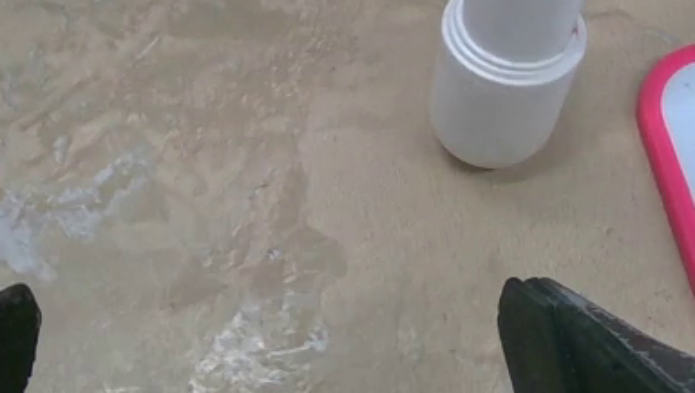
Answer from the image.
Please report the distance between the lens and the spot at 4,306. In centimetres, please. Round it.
13
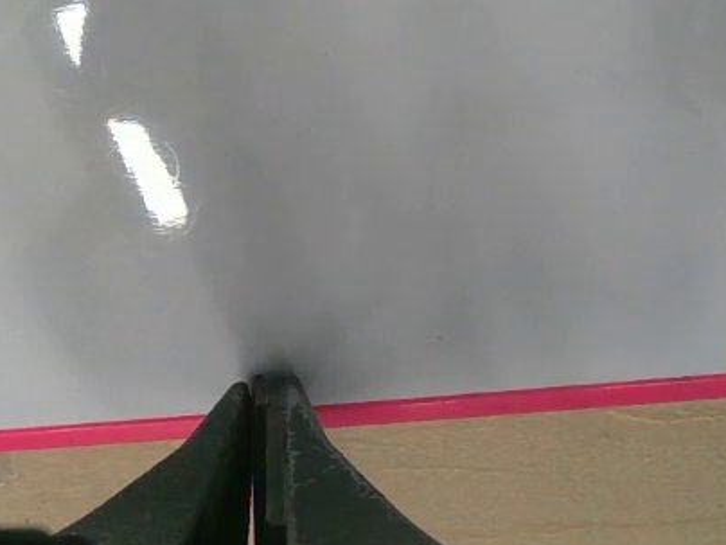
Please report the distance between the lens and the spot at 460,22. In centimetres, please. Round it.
12
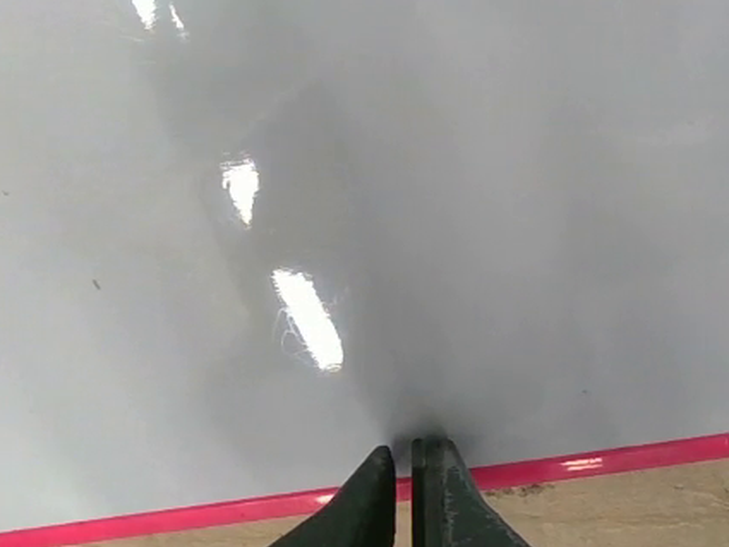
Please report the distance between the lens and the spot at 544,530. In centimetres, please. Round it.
16
